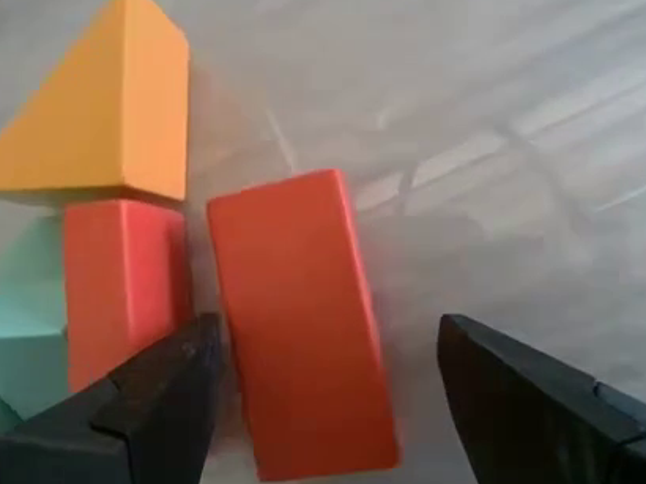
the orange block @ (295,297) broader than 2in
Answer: No
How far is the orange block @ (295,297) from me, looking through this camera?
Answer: 10.5cm
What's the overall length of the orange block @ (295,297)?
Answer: 6.0cm
